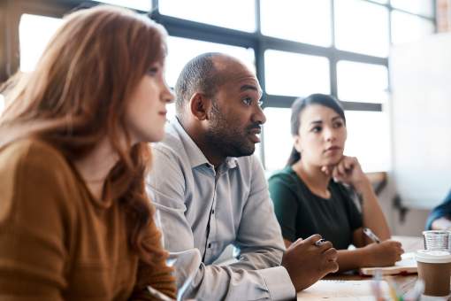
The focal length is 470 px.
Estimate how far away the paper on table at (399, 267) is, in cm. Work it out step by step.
Edges: (360, 269), (417, 265)
Physical size ≈ 18.4 cm
Apparent size = √((417 - 360)² + (269 - 265)²) = 57 px
Depth = focal length × physical size / apparent size = 470 × 18.4 / 57 = 151.7 cm
